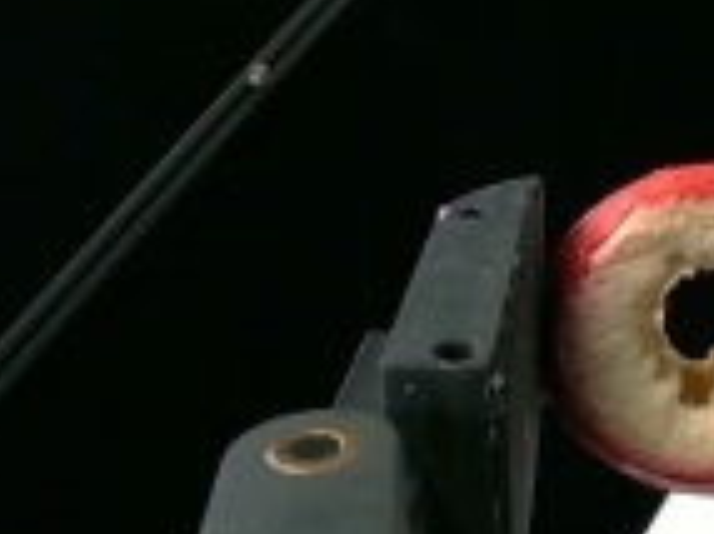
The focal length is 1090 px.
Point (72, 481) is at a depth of 4.5 ft.
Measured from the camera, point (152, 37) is 4.6 ft away.
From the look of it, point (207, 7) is 4.7 ft from the camera.
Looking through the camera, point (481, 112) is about 4.9 ft away.
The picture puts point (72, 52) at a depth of 4.6 ft.
